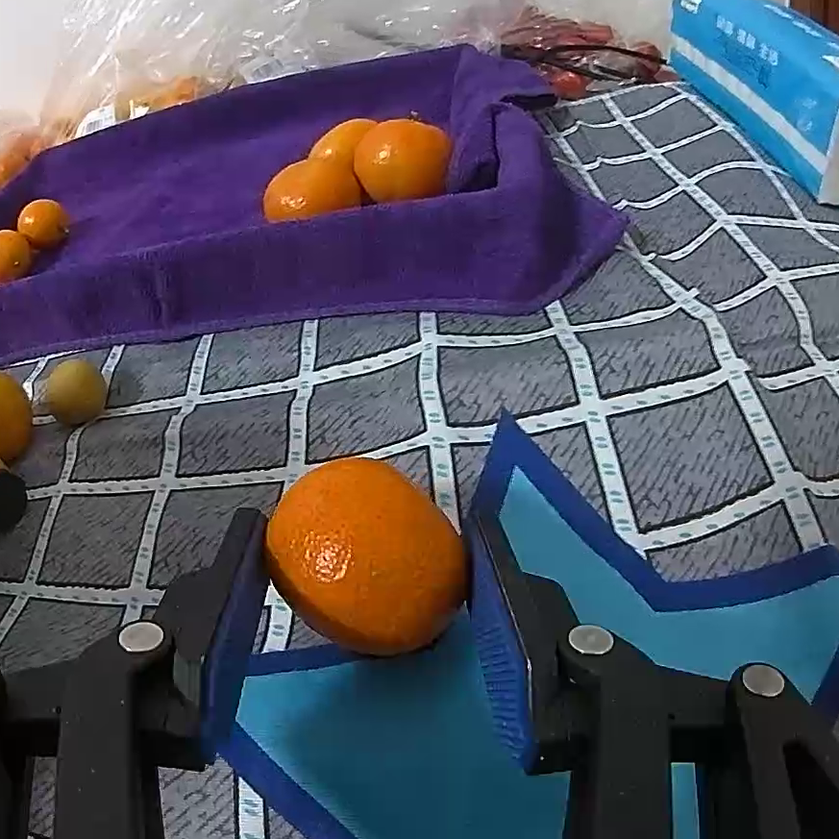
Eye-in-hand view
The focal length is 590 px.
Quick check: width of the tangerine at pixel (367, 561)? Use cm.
4.0 cm

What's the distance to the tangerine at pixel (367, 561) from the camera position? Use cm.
9.9 cm

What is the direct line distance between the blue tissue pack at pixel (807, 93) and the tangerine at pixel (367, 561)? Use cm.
25.1 cm

